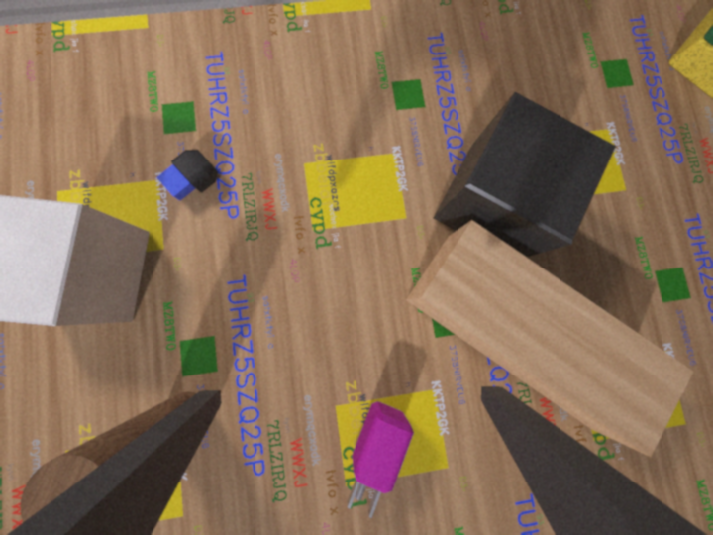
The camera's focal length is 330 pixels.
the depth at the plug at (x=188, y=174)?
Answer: ~20.0 centimetres
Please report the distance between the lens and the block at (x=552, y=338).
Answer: ~17.6 centimetres
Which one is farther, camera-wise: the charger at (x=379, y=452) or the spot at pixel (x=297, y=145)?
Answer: the spot at pixel (x=297, y=145)
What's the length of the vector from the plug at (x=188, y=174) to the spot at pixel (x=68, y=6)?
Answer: ~132.8 centimetres
